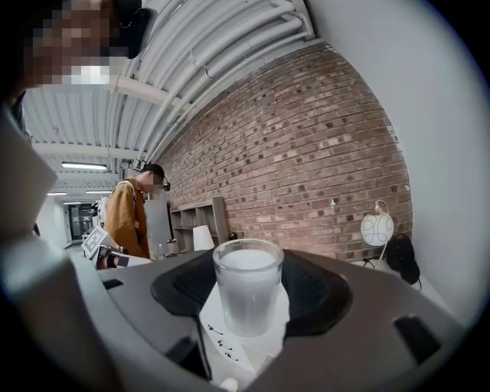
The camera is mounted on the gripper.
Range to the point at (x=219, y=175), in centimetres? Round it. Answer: 109
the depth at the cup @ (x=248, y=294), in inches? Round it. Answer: 3
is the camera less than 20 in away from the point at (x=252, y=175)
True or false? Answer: false
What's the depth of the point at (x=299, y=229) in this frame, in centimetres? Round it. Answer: 71
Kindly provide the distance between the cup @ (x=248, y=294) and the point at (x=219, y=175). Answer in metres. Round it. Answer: 1.08
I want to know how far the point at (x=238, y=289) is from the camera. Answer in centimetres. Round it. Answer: 8
